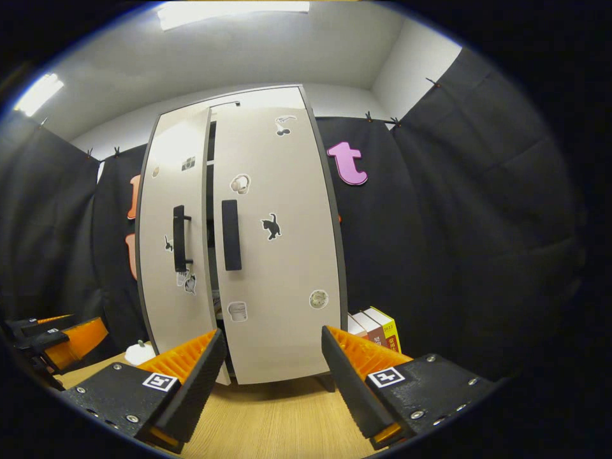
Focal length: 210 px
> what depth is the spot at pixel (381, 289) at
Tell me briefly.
91.4 cm, roughly.
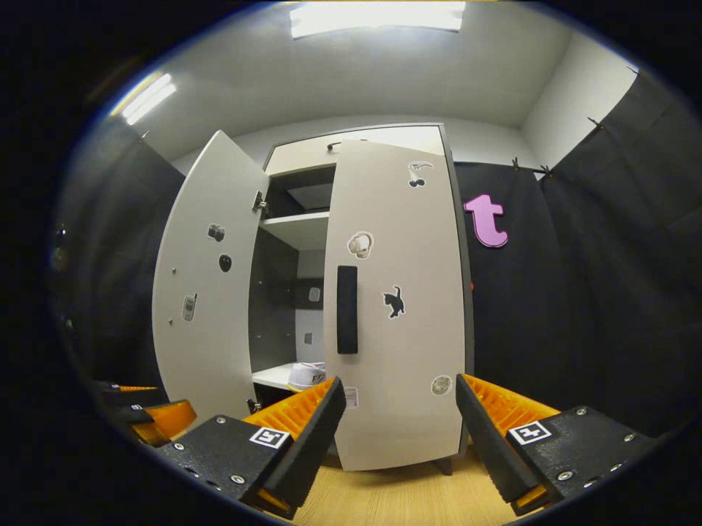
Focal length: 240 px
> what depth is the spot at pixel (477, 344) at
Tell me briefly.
75.4 cm, roughly.
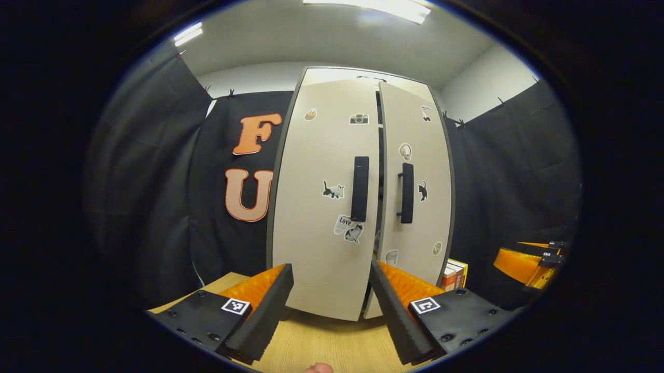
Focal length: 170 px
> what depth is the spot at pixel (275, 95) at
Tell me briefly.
93.5 cm, roughly.
